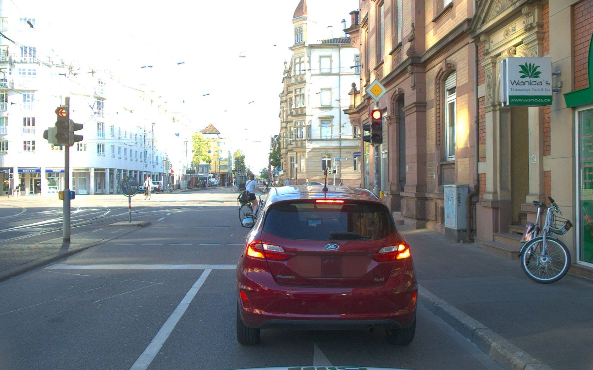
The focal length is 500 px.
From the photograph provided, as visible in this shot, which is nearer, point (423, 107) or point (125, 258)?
point (125, 258)

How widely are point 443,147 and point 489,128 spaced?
320 cm

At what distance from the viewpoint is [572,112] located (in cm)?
755

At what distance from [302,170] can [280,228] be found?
59.2m

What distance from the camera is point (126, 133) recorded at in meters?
77.6

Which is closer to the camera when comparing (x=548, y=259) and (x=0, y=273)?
(x=548, y=259)

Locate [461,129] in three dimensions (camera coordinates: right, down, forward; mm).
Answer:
(3884, -1207, 12105)

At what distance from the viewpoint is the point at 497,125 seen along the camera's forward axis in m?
10.2

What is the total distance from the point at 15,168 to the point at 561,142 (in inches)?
2601

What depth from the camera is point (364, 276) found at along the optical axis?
13.9 feet

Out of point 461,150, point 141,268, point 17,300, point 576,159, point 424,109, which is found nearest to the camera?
point 17,300

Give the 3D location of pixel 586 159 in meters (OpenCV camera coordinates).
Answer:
(4.23, -0.32, 7.41)

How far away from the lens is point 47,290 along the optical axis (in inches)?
275

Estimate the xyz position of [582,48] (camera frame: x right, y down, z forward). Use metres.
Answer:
(4.16, -1.88, 7.38)

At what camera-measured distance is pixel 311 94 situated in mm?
62844

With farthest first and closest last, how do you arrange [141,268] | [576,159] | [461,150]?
[461,150] → [141,268] → [576,159]

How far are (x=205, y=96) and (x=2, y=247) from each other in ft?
49.7

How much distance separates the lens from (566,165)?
25.3 feet

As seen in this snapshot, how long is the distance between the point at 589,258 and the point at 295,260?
17.7 ft

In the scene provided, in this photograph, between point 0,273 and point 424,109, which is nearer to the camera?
point 0,273

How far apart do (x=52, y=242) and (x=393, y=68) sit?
1177cm

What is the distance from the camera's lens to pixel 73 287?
23.8ft

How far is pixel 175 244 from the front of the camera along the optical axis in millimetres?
12053
